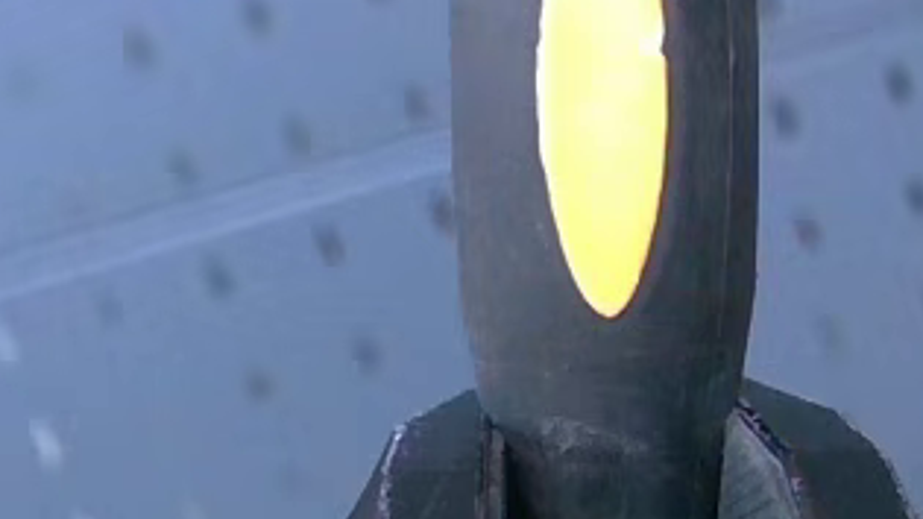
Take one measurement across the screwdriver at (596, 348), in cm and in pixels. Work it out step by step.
Actual span ≈ 2.1 cm
Opposite edges: (473, 348), (742, 348)
Apparent span = 742 − 473 = 269 px
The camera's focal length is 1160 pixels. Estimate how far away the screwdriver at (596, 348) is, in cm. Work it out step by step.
Distance = focal length × actual span / apparent span = 1160 × 2.1 / 269 = 9.1 cm
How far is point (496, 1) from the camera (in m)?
0.087
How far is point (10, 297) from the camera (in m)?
0.258
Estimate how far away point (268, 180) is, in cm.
25.4
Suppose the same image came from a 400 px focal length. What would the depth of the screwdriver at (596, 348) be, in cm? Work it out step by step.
Distance = focal length × actual span / apparent span = 400 × 2.1 / 269 = 3.1 cm
